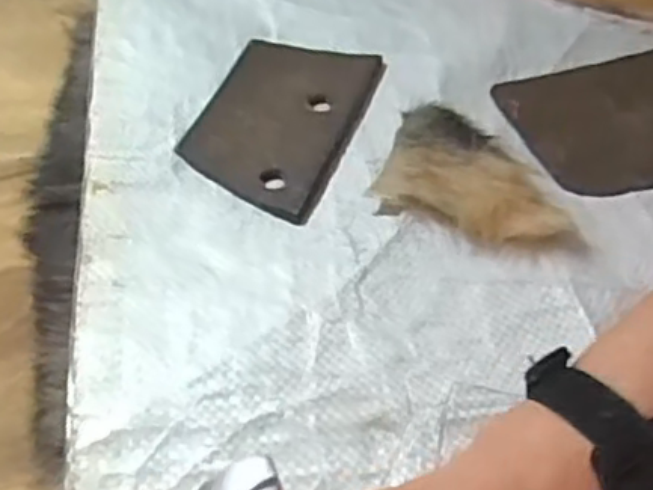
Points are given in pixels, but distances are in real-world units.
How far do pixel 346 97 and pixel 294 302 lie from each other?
0.192 m

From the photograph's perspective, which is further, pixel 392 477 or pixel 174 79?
pixel 174 79

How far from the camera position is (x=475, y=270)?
1.605 feet

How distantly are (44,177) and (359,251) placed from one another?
0.189 meters

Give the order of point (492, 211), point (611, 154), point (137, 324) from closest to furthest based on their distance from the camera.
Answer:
1. point (137, 324)
2. point (492, 211)
3. point (611, 154)

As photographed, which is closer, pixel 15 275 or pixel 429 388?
pixel 429 388

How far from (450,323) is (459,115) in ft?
0.539

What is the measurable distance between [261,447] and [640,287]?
0.221 meters

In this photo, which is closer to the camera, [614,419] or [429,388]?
[614,419]

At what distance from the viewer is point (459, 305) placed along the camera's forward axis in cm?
47.1

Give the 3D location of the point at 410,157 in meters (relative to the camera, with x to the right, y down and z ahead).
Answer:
(0.050, -0.052, 0.530)

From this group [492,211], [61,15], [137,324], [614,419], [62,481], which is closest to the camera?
[614,419]

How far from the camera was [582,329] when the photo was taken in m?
0.454

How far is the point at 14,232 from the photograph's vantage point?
50.5cm

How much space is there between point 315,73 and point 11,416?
11.98 inches

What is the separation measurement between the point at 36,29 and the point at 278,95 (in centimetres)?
18.3

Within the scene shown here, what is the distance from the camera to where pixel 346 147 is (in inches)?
22.32

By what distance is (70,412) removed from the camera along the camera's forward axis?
41.4cm

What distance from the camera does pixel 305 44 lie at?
0.640 meters

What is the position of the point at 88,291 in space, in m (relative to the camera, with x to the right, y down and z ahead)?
(-0.120, 0.023, 0.465)

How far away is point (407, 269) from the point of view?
48.9 centimetres

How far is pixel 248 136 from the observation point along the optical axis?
1.822 feet

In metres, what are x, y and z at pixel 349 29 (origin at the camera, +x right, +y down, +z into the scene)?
(0.017, -0.158, 0.653)
